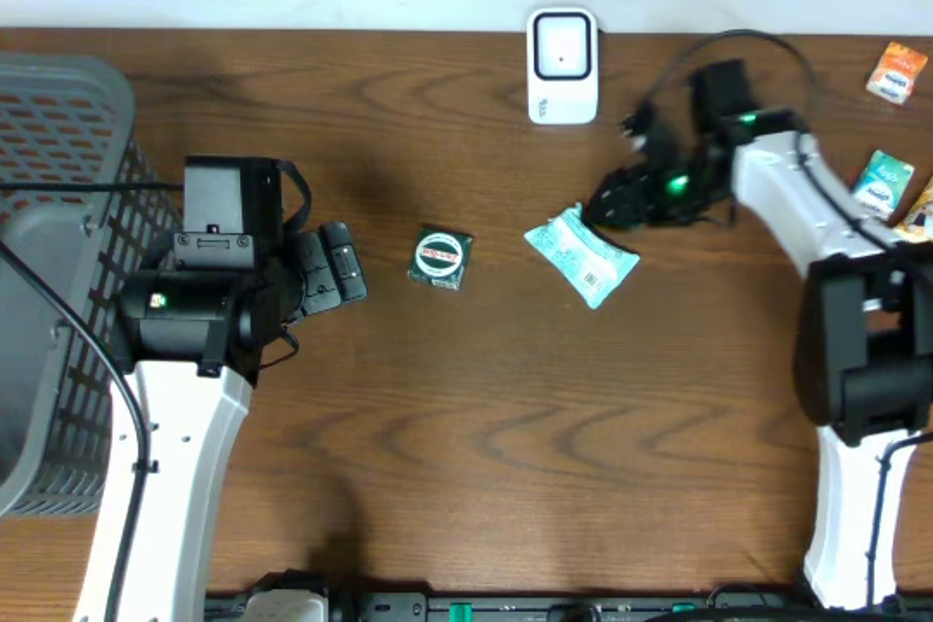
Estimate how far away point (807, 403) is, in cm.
59.5
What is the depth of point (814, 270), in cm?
53.9
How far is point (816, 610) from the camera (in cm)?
70.1
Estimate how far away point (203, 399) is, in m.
0.432
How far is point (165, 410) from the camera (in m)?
0.429
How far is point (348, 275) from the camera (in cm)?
65.4
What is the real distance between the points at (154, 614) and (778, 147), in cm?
56.0
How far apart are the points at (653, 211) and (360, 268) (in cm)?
33.1
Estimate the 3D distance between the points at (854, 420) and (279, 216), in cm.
42.6
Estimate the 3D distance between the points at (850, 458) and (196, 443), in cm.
44.7
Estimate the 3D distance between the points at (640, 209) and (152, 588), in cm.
58.1
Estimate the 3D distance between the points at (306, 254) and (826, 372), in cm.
40.2
